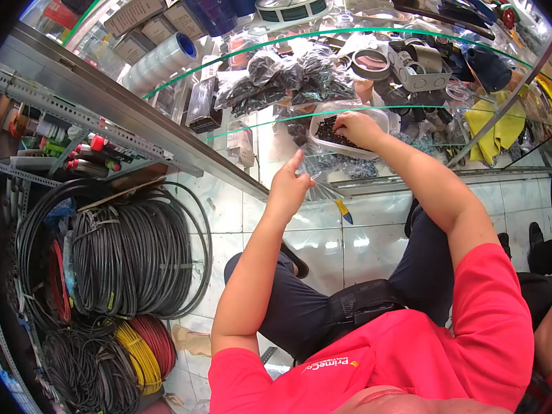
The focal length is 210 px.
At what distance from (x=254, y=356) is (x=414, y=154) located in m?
0.40

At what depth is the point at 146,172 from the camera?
41.84 inches

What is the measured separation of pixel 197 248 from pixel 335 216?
65.0cm

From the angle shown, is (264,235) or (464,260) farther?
(264,235)

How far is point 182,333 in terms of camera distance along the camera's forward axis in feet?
2.94

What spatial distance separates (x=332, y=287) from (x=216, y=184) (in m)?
0.69

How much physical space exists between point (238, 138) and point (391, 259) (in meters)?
0.68

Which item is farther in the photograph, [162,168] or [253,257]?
[162,168]

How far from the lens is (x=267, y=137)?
75.2 cm

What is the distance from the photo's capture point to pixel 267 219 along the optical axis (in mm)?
315

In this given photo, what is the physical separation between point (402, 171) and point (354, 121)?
0.476ft

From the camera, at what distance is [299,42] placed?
31.8 cm

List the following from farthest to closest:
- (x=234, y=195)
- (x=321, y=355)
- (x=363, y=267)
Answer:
(x=234, y=195), (x=363, y=267), (x=321, y=355)

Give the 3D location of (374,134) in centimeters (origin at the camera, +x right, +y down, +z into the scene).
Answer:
(18.8, -14.0, 35.9)

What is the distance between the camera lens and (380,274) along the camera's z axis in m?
0.71

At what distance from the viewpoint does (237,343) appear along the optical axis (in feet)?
0.90

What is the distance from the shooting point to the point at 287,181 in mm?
327

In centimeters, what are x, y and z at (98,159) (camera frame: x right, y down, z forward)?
(-95.3, -26.2, 81.9)

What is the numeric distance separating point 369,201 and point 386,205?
72mm

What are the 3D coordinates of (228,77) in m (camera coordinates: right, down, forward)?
(-0.089, -0.239, 0.334)

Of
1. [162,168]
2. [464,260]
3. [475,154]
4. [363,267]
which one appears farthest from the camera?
[162,168]

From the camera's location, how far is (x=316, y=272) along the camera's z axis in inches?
30.46

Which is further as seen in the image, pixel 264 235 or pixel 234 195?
pixel 234 195
